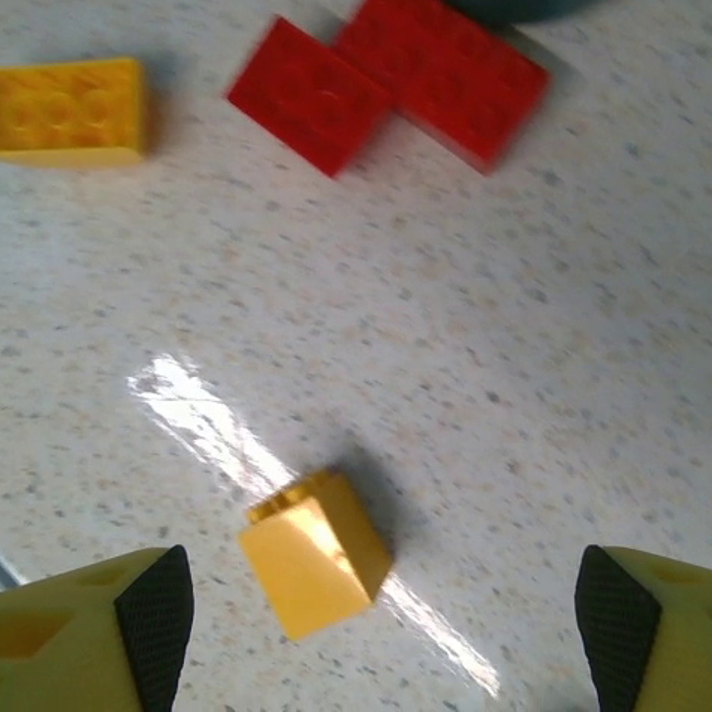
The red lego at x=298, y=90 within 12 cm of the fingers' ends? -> no
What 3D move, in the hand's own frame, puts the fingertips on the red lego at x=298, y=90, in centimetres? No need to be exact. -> left: 3 cm, then up: 7 cm, then forward: 14 cm
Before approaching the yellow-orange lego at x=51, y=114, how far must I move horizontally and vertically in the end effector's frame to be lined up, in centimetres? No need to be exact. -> left: 12 cm, then up: 6 cm
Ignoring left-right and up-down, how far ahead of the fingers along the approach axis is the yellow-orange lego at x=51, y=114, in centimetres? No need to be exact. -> 16 cm
